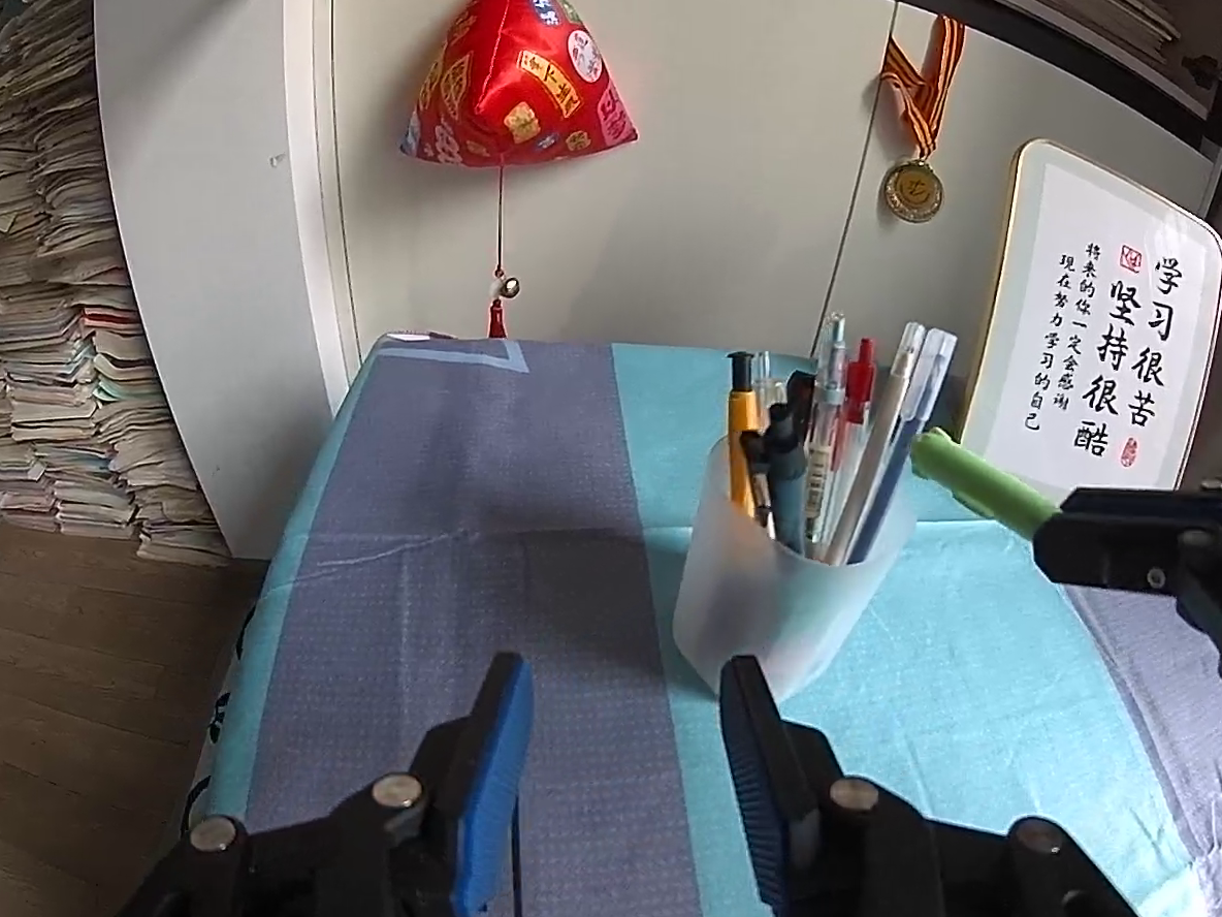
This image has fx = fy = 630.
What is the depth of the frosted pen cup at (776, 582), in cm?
23.2
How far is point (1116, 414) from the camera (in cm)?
33.7
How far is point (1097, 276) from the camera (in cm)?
31.3
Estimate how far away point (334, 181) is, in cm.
52.2
